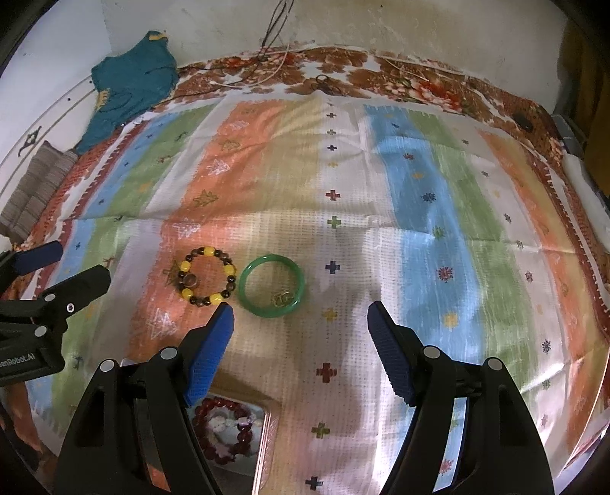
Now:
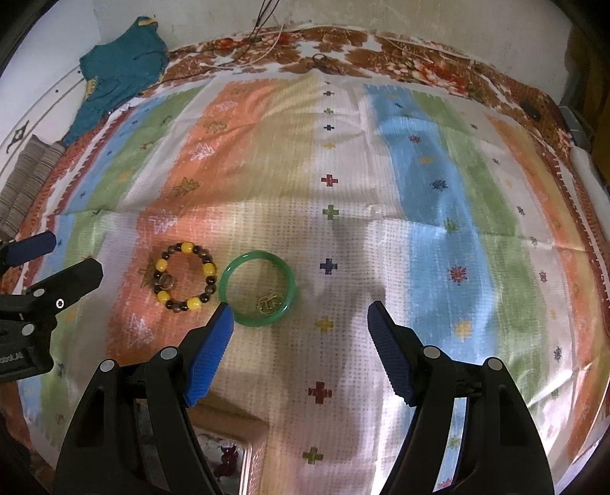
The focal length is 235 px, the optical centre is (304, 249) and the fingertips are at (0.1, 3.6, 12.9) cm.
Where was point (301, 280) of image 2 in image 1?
[310, 278]
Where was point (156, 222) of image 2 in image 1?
[180, 228]
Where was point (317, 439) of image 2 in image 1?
[324, 414]
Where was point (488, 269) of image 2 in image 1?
[473, 270]
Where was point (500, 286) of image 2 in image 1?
[485, 284]
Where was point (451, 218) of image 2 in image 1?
[439, 226]
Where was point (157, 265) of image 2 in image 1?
[181, 267]
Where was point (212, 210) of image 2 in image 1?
[231, 219]
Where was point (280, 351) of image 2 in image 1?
[291, 338]
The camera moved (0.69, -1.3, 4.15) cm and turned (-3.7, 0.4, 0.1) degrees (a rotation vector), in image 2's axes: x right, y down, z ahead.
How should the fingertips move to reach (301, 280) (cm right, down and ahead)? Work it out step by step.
Match in image 1: (310, 278)
Lens distortion: small
With the camera's turn undone = (310, 278) rotated by (3.7, -0.4, -0.1) degrees = (308, 263)
Shift in y = 263 - 280 = -17 px
Pixels from centre = 263 - 249 = 14 px
Depth = (focal length * move down - pixels from centre * move ahead) / shift = (235 * (-1.3) - 14 * 4.15) / (-17) = (-305.5 - 58.1) / (-17) = -363.6 / (-17) = 21.4 cm
Right of the camera = (x - centre x) * depth / focal length = (301 - 304) * 21.4 / 235 = -0.3 cm
Down from the camera = (y - centre y) * depth / focal length = (280 - 249) * 21.4 / 235 = 2.8 cm
From the fingertips = (right, down, depth) - fingertips = (-0.3, 2.8, 21.4) - (0.1, 3.6, 12.9) = (-0.4, -0.8, 8.5) cm
Between the fingers? no
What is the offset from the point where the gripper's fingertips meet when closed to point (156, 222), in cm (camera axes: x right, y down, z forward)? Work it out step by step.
Match in image 1: (180, 228)
Lens distortion: too large to triangulate
Depth by eye ~ 23.7 cm
Right of the camera ~ -17.6 cm
Down from the camera ~ -3.2 cm
From the fingertips = (right, down, depth) - fingertips = (-17.6, -3.2, 23.7) - (0.1, 3.6, 12.9) = (-17.7, -6.8, 10.8) cm
Between the fingers? no
